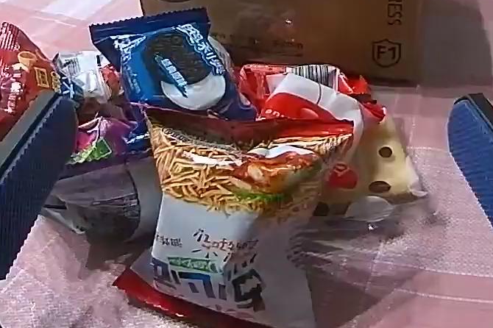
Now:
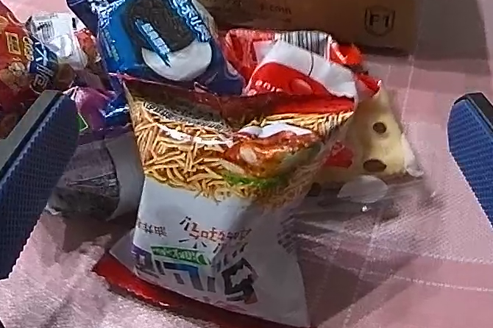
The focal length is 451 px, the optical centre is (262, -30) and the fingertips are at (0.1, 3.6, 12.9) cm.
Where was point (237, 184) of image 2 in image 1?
[245, 198]
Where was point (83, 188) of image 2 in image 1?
[105, 208]
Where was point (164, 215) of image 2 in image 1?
[179, 228]
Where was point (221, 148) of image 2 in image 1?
[231, 167]
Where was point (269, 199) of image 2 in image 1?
[275, 213]
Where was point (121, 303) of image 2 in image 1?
[140, 315]
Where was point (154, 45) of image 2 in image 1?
[172, 78]
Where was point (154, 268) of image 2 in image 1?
[170, 278]
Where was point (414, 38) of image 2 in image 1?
[420, 68]
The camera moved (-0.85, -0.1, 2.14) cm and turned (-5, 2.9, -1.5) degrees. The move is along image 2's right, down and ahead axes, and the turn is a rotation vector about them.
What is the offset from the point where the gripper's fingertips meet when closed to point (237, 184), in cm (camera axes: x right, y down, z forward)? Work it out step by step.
Match in image 1: (245, 198)
Lens distortion: too large to triangulate
Depth by eye: about 15.4 cm
Right of the camera: about -0.9 cm
Down from the camera: about 7.9 cm
Offset = (right, down, depth) - fingertips = (-0.9, 7.9, 15.4) - (0.1, 3.6, 12.9) = (-1.0, 4.3, 2.5) cm
Is that point where the fingertips would close? no
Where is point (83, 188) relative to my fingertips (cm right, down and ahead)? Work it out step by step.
Match in image 1: (105, 208)
Lens distortion: too large to triangulate
Depth by eye: about 19.5 cm
Right of the camera: about -9.0 cm
Down from the camera: about 11.0 cm
Offset = (right, down, depth) - fingertips = (-9.0, 11.0, 19.5) - (0.1, 3.6, 12.9) = (-9.1, 7.4, 6.6) cm
Is that point where the fingertips would close? no
